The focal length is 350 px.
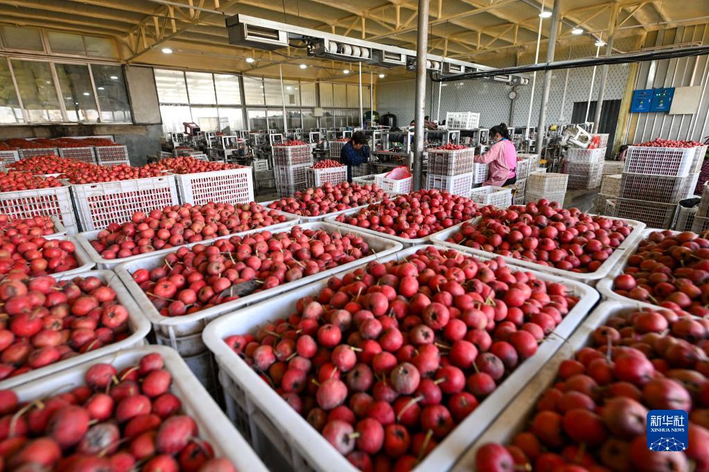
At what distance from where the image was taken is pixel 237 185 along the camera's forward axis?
4.40 meters

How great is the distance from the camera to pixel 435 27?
1150 centimetres

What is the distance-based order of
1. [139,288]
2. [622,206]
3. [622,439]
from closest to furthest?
[622,439] < [139,288] < [622,206]

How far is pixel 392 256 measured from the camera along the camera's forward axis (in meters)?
2.06

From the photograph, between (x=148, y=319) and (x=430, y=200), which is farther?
(x=430, y=200)

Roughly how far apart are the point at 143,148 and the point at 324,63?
8.50 m

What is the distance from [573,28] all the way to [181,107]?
44.5ft

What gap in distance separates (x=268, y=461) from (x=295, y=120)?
1786 cm

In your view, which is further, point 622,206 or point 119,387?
point 622,206

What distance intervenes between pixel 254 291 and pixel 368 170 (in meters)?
6.17

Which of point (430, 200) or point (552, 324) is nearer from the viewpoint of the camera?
point (552, 324)

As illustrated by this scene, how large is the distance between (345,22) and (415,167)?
313 inches

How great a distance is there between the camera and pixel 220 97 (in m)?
14.7

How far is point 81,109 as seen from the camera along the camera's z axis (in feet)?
37.7

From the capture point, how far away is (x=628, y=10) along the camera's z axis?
31.1 feet

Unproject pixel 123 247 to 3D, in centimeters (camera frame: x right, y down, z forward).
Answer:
(-140, 7, 212)

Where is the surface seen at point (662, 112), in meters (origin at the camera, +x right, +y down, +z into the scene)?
(9.75, -3.92, 11.09)

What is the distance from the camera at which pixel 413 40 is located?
13.0 meters

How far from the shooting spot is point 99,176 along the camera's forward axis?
3936 mm

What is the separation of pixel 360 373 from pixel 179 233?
5.88 feet

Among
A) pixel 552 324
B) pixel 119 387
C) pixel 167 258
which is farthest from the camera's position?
pixel 167 258

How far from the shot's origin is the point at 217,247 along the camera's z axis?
202 centimetres

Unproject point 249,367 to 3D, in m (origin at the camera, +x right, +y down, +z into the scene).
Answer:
(-0.34, 0.43, 1.15)
